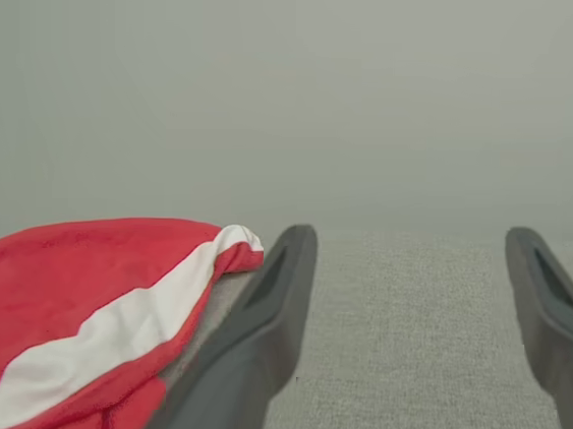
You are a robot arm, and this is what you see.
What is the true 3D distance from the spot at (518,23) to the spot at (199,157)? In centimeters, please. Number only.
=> 46.3
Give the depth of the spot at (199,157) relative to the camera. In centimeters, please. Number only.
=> 75.3
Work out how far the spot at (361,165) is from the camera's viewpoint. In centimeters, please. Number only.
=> 69.0
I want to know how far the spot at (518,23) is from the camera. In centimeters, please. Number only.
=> 54.7
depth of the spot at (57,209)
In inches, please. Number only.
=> 34.0
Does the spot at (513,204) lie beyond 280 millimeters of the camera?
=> Yes.
